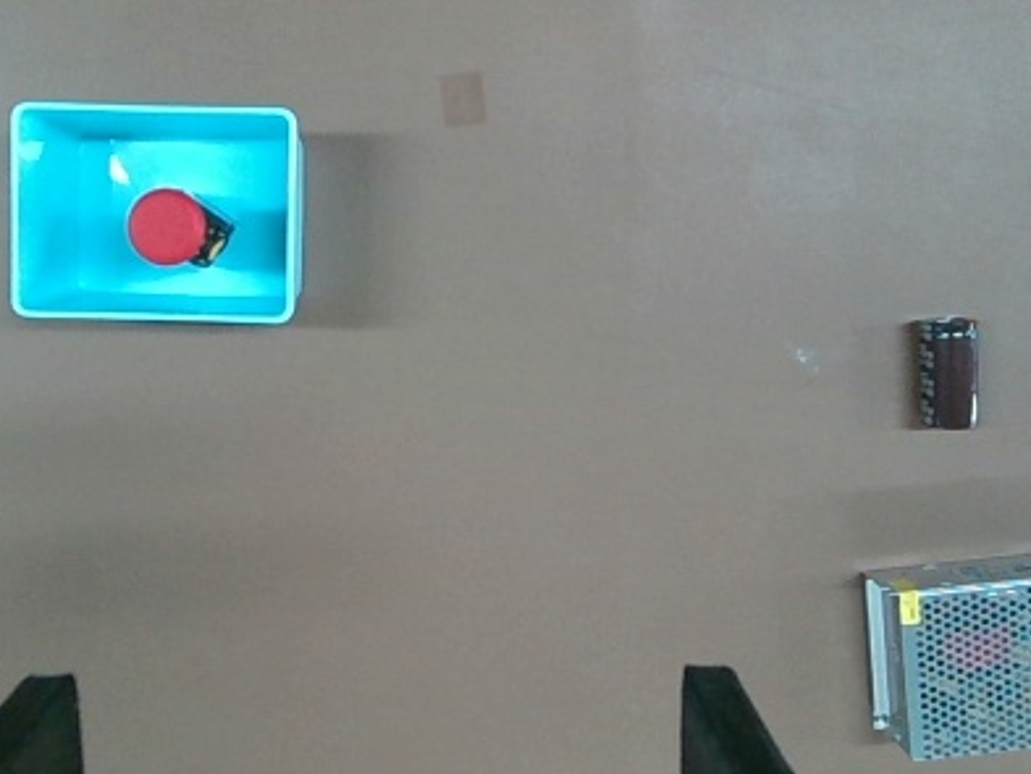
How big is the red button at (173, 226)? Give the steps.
Physical span ≈ 3.7 cm
Edges: (129, 226), (205, 226)
Span in pixels = 205 - 129 = 76 px
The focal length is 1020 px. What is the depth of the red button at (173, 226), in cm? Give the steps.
Depth = focal length × physical span / span in pixels = 1020 × 3.7 / 76 = 49.7 cm
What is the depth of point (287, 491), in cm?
59.2
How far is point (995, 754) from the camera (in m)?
0.603
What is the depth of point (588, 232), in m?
0.583
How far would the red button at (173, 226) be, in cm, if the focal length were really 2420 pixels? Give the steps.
Depth = focal length × physical span / span in pixels = 2420 × 3.7 / 76 = 117.8 cm
